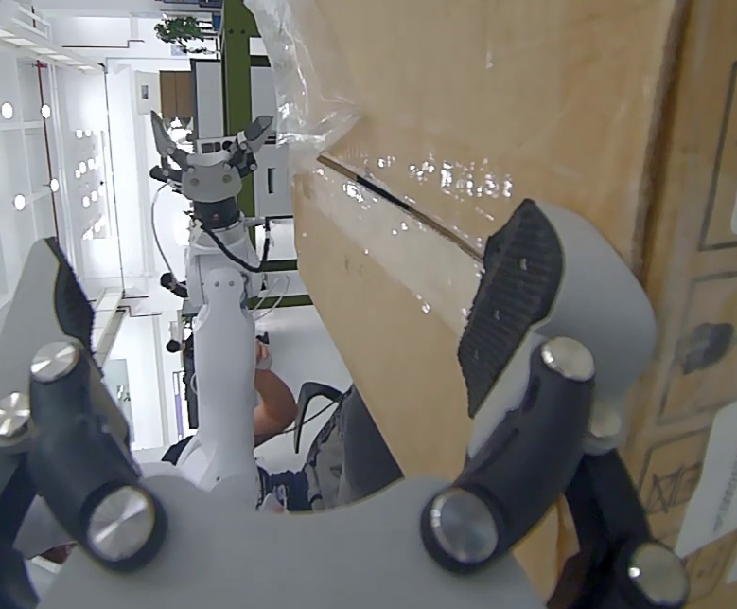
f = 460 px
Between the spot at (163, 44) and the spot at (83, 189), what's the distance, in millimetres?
2375 mm.
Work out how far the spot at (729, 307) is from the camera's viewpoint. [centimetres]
9.2 cm.
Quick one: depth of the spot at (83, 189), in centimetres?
585.3 cm.
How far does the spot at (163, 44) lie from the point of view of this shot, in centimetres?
537.3 cm.
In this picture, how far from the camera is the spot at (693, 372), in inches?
3.8 in.
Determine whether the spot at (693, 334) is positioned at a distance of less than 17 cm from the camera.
Yep.
